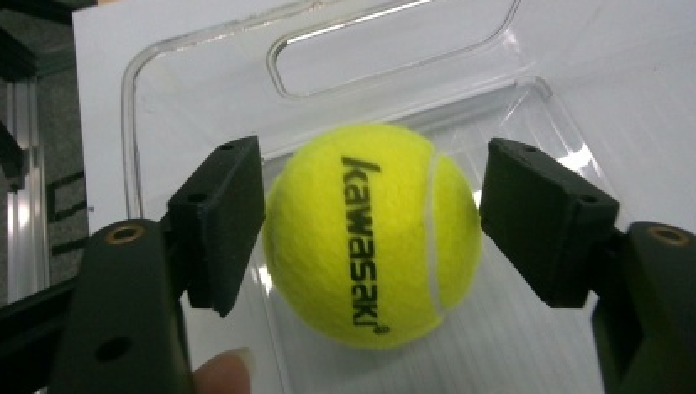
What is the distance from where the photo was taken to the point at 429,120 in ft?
0.539

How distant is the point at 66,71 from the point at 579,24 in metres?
1.337

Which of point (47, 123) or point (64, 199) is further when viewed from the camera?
point (47, 123)

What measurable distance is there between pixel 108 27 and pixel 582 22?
253 millimetres

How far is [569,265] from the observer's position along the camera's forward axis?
2.93 inches

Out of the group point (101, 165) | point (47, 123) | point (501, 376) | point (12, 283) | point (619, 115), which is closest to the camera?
point (501, 376)

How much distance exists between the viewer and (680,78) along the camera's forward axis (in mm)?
162

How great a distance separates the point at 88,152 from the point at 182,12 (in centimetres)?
9.3

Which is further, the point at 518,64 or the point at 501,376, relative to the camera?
the point at 518,64

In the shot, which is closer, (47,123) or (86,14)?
(86,14)

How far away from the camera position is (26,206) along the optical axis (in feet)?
3.044

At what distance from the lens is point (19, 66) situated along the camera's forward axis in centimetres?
102.0

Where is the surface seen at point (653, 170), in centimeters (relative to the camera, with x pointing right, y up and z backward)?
(12.5, 1.1, -14.8)

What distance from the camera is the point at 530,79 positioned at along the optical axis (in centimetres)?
16.6

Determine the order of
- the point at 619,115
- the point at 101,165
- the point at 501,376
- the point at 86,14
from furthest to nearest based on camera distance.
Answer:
1. the point at 86,14
2. the point at 101,165
3. the point at 619,115
4. the point at 501,376

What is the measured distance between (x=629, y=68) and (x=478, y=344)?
0.143 meters

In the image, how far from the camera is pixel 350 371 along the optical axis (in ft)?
0.431

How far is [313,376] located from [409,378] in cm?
3.4

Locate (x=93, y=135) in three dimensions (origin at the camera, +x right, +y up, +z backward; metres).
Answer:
(-0.130, 0.031, -0.186)

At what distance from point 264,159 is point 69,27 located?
134.6 centimetres

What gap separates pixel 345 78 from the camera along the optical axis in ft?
0.574

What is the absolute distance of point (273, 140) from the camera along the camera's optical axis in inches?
6.66

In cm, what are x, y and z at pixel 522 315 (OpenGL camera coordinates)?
(6.4, -4.4, -13.4)
